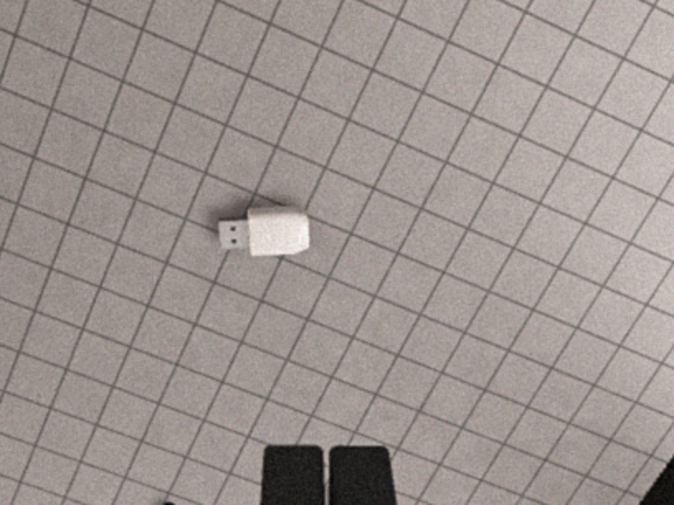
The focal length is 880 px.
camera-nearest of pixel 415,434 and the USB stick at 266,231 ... the USB stick at 266,231
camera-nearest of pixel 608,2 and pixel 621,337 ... pixel 608,2
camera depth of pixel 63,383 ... 0.37 meters
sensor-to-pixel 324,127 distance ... 0.34 meters
